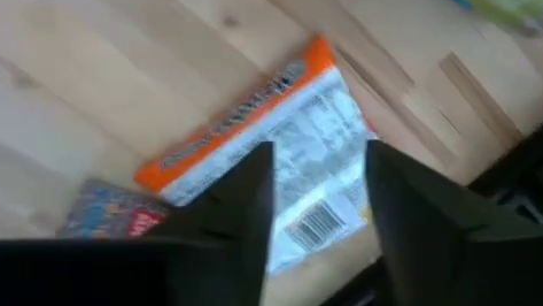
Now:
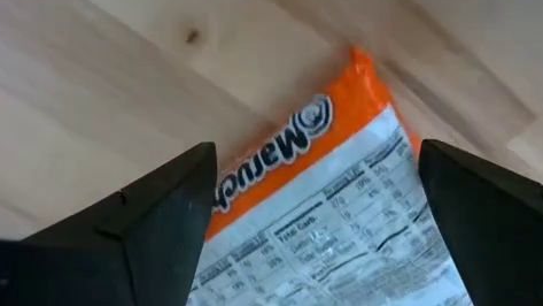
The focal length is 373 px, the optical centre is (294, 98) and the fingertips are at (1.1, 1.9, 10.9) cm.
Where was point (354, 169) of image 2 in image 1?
[316, 96]
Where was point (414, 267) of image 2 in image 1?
[345, 154]
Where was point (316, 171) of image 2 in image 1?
[295, 98]
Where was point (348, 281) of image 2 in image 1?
[309, 162]
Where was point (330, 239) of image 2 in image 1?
[300, 135]
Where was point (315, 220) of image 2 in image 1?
[292, 123]
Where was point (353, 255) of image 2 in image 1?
[313, 145]
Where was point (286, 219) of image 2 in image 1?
[276, 123]
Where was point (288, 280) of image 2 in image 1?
[277, 160]
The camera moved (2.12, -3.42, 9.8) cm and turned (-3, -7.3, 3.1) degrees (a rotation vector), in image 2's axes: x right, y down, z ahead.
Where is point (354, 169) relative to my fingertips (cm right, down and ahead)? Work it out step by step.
In image 1: (316, 96)
Lens distortion: small
Corrected for the turn = (316, 96) rotated by (3, 7.3, -3.1) degrees = (364, 74)
Disparity in y = 74 - 169 = -95 px
Pixels from centre = 74 - 98 = -24 px
Depth = (focal length × move down - pixels from centre × move ahead) / disparity = (373 × (-3.42) - (-24) × 9.8) / (-95) = (-1275.66 - (-235.2)) / (-95) = -1040.46 / (-95) = 11.0 cm
Right of the camera = (x - centre x) × depth / focal length = (354 - 294) × 11.0 / 373 = 1.8 cm
Down from the camera = (y - centre y) × depth / focal length = (169 - 98) × 11.0 / 373 = 2.1 cm
Offset = (right, down, depth) - fingertips = (1.8, 2.1, 11.0) - (1.1, 1.9, 10.9) = (0.7, 0.2, 0.1) cm
If I closed now, would that point be between the fingertips? yes
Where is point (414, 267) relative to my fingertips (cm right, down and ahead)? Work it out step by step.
In image 1: (345, 154)
Lens distortion: small
Corrected for the turn = (345, 154) rotated by (3, 7.3, -3.1) degrees = (397, 131)
Disparity in y = 131 - 267 = -136 px
Pixels from centre = 131 - 98 = 33 px
Depth = (focal length × move down - pixels from centre × move ahead) / disparity = (373 × (-3.42) - 33 × 9.8) / (-136) = (-1275.66 - 323.4) / (-136) = -1599.06 / (-136) = 11.8 cm
Right of the camera = (x - centre x) × depth / focal length = (414 - 294) × 11.8 / 373 = 3.8 cm
Down from the camera = (y - centre y) × depth / focal length = (267 - 98) × 11.8 / 373 = 5.3 cm
Offset = (right, down, depth) - fingertips = (3.8, 5.3, 11.8) - (1.1, 1.9, 10.9) = (2.7, 3.4, 0.9) cm
If I closed now, would that point be between the fingertips? no
